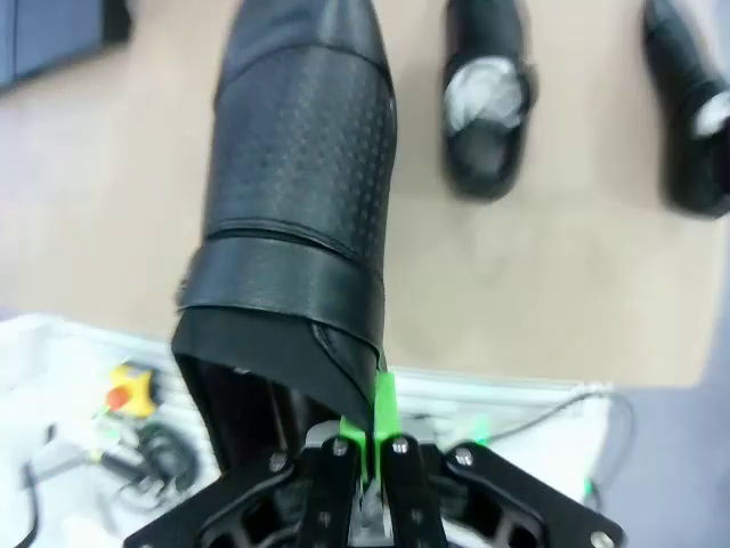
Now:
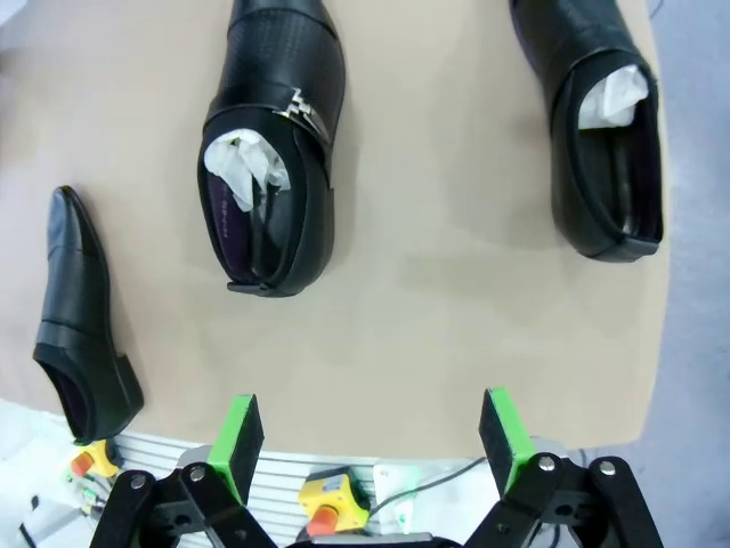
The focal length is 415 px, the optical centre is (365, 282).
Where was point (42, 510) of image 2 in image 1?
[54, 446]
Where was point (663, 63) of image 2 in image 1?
hidden
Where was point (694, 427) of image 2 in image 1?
[678, 457]
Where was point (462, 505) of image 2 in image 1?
[531, 454]
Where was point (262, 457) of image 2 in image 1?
hidden
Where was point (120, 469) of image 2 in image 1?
[156, 412]
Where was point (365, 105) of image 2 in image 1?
[545, 81]
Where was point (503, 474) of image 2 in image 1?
on the gripper
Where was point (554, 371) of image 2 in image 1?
[646, 311]
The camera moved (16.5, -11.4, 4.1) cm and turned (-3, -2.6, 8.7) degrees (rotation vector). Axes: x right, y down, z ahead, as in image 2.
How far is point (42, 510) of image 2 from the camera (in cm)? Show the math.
Same point in image 1: (54, 446)
Lens distortion: too large to triangulate
Depth ~ 55.4 cm
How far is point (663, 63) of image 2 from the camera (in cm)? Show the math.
Same point in image 1: hidden, so can't triangulate
Depth ~ 92.0 cm
